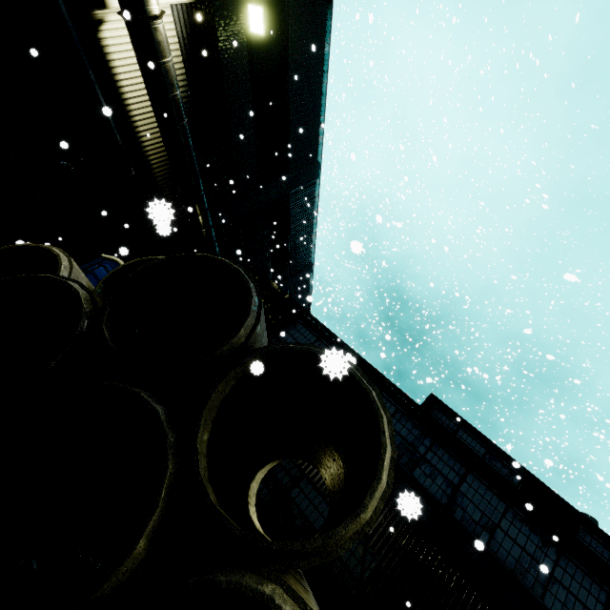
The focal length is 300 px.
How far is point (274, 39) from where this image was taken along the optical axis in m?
12.1

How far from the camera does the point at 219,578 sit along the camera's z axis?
226 cm

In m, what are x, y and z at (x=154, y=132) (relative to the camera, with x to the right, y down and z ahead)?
(-5.39, -6.21, 10.95)

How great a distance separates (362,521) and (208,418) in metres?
1.74

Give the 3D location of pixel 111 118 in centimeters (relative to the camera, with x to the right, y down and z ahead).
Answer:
(-624, -602, 986)

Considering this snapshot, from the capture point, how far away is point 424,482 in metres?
9.20

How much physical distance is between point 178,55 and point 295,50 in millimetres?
5324

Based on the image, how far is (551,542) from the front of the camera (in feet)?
27.4

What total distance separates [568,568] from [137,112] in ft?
60.8

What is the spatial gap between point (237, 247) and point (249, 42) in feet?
29.5

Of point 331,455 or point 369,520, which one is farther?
point 331,455

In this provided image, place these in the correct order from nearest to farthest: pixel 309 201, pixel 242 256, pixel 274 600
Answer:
pixel 274 600 → pixel 242 256 → pixel 309 201

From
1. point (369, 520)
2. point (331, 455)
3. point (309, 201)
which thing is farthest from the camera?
point (309, 201)

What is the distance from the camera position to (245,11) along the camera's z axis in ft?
35.2

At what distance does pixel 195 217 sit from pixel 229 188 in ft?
9.59

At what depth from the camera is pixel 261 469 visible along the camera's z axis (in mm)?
6938

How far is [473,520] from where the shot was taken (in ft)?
28.3

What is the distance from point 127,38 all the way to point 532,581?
61.3ft

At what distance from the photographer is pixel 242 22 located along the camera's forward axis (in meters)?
10.9

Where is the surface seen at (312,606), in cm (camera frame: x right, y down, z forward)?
(5, 231, 234)

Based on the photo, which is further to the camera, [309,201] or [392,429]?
[309,201]

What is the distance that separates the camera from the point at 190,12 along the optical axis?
9.68 meters

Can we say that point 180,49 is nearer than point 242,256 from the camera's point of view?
Yes
